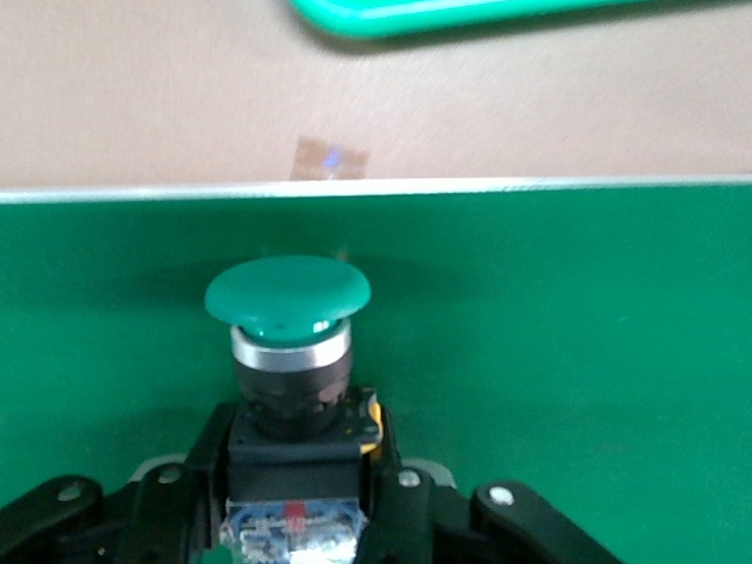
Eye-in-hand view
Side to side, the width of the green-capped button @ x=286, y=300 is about 39 mm.
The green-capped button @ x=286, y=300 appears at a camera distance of 125 mm.
